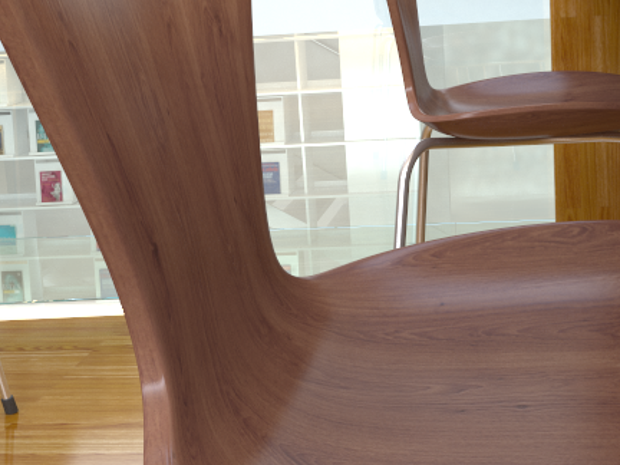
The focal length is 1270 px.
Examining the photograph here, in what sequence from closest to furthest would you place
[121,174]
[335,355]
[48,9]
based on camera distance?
1. [48,9]
2. [121,174]
3. [335,355]

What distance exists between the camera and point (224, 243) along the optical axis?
1.61 feet

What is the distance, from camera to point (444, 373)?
1.75 feet

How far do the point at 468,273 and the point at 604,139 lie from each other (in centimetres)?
80

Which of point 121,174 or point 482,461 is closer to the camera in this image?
point 121,174

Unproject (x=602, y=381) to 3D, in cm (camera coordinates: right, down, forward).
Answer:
(12, 6, 51)

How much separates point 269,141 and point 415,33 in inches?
25.0

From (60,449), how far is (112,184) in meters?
1.22

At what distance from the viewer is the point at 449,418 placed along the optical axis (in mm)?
481

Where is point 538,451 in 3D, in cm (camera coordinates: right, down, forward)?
(8, 8, 44)

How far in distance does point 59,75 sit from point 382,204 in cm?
174

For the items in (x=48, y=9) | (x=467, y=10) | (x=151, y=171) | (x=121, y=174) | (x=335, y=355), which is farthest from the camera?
(x=467, y=10)

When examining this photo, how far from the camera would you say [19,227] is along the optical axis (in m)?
2.13

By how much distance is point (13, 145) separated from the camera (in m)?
2.10

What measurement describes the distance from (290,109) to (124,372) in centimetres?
51

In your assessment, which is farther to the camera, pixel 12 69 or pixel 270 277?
pixel 12 69

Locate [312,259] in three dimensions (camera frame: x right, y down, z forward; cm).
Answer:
(0, 4, 210)

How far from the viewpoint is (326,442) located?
451 millimetres

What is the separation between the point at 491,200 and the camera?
2055 millimetres

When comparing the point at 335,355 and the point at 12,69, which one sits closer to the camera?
the point at 335,355

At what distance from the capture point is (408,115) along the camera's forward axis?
6.69ft

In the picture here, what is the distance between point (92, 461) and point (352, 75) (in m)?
0.82

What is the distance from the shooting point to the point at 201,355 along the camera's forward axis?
432 millimetres
